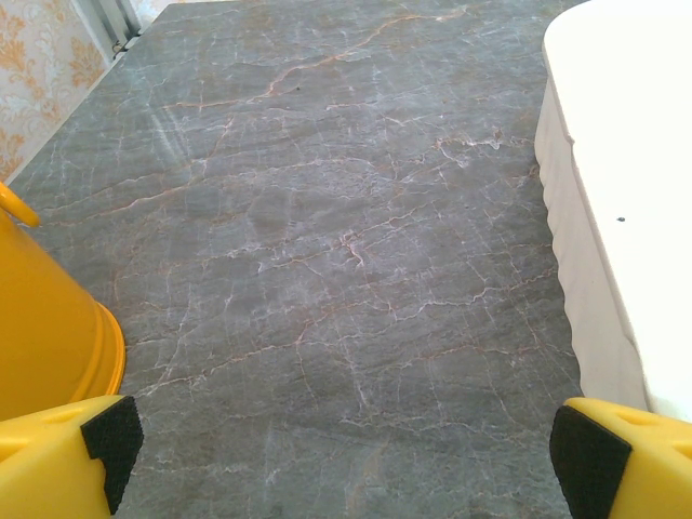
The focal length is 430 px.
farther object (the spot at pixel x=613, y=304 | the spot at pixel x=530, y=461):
The spot at pixel x=530, y=461.
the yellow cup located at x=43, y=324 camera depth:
14.0 cm.
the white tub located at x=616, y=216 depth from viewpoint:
12.1 cm.
